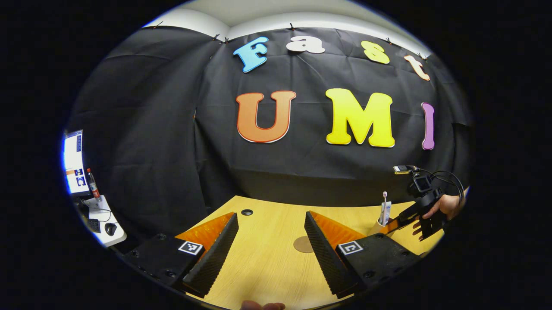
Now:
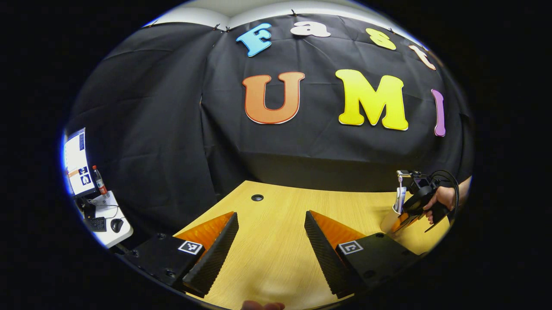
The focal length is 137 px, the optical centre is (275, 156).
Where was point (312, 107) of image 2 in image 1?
[301, 127]
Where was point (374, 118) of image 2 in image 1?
[360, 137]
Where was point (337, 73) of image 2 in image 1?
[327, 92]
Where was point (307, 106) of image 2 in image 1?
[297, 126]
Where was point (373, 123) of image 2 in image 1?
[360, 142]
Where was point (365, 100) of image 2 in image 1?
[352, 120]
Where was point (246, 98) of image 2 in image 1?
[239, 116]
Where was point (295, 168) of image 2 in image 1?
[283, 185]
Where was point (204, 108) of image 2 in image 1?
[198, 122]
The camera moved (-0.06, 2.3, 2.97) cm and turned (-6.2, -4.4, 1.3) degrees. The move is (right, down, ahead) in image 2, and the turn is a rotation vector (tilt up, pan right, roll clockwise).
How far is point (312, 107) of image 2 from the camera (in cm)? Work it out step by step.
Match in image 1: (301, 127)
Lens distortion: too large to triangulate
Estimated depth ≈ 55.2 cm
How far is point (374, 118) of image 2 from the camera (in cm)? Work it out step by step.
Match in image 1: (360, 137)
Lens distortion: too large to triangulate
Estimated depth ≈ 46.7 cm
